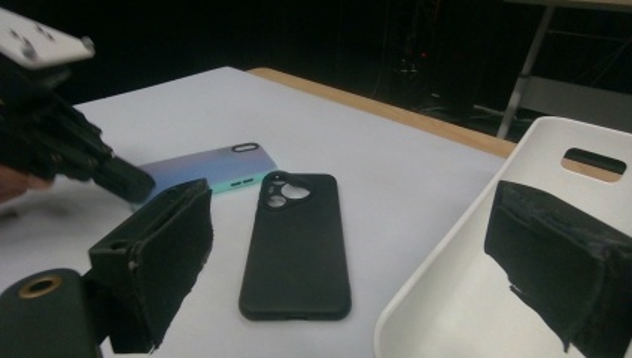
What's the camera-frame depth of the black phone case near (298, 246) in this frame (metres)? About 0.260 metres.
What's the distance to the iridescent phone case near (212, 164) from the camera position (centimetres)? 37.0 centimetres from the camera.
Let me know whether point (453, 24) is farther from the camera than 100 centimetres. yes
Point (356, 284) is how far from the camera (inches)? Depth: 9.6 inches.
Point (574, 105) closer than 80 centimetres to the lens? no
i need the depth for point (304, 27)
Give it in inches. 60.9 inches from the camera.
